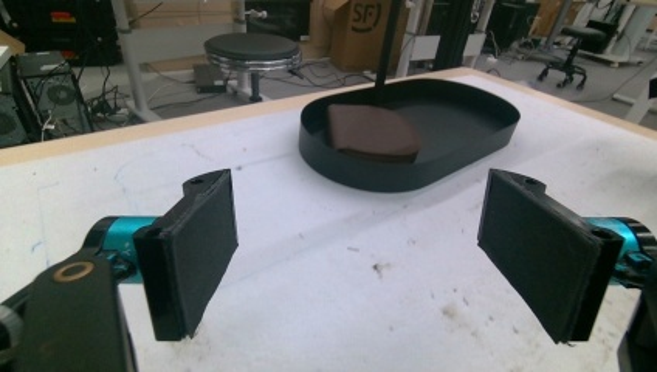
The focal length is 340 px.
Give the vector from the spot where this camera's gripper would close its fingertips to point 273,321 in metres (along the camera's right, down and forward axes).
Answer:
(-0.040, 0.068, 0.074)

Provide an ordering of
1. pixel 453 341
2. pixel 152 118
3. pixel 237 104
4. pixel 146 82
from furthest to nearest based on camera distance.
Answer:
1. pixel 146 82
2. pixel 237 104
3. pixel 152 118
4. pixel 453 341

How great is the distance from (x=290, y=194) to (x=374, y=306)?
11.9 centimetres

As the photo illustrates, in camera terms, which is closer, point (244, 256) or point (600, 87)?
point (244, 256)

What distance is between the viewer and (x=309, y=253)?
0.232m

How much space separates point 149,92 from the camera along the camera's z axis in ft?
6.456

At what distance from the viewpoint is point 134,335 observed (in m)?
0.173

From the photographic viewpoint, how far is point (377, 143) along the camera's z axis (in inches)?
12.08

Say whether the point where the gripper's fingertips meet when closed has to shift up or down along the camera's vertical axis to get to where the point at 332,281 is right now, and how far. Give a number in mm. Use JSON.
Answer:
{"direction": "down", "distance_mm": 53}

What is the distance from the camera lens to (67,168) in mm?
283

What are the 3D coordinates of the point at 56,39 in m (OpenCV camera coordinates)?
(-1.670, -0.900, 2.048)

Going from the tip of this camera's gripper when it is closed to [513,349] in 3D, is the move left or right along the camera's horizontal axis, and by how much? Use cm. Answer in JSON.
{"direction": "right", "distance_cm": 9.4}

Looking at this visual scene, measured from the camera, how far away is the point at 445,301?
0.209 metres

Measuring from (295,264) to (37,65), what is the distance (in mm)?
1583

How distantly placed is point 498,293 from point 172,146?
30.4cm

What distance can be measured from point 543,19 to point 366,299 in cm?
445.6

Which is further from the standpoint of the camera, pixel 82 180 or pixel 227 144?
pixel 227 144

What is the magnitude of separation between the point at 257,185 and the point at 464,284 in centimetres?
17.7

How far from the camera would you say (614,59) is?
11.461 feet

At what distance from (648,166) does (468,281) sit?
33.6 cm

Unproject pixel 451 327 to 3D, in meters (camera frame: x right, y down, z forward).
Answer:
(0.071, 0.082, 0.195)

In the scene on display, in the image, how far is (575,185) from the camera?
33.9cm

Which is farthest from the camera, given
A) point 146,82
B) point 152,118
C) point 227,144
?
point 146,82

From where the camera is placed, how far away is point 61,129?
131.1cm

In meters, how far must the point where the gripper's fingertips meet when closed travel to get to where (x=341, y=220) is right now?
0.149

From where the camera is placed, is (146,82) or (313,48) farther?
(313,48)

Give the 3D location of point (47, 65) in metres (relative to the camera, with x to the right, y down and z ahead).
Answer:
(-1.073, -0.458, 1.272)
